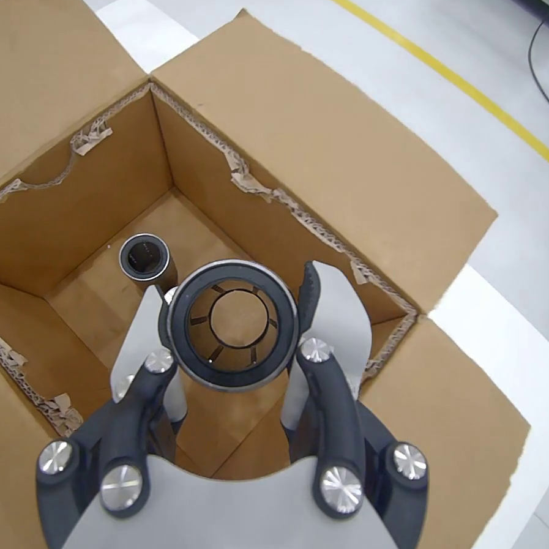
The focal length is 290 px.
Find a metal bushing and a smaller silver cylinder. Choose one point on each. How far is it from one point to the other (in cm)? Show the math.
Metal bushing: at (218, 298), depth: about 11.2 cm
Smaller silver cylinder: at (144, 255), depth: about 31.3 cm
Gap across the image: about 10.4 cm
Depth gap = 31.3 - 11.2 = 20.1 cm
Straight-line distance = sqrt(gap across the image^2 + depth gap^2) = sqrt(10.4^2 + 20.1^2) = 22.6 cm
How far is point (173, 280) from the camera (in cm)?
33.9
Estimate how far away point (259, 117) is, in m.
0.238
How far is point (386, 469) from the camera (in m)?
0.067
